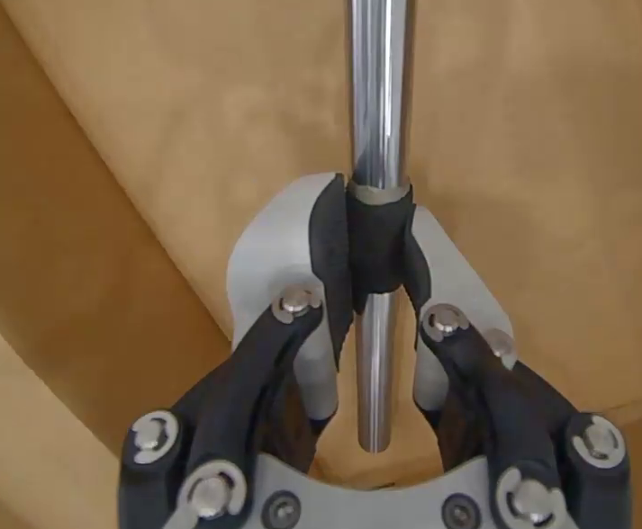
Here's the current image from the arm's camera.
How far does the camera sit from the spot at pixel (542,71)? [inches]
5.2
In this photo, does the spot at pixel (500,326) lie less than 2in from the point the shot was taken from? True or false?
false
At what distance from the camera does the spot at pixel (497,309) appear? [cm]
9.6
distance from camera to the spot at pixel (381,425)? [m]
0.167
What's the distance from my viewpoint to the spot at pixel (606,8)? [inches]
4.7
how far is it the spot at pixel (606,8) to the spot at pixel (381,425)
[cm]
16.1
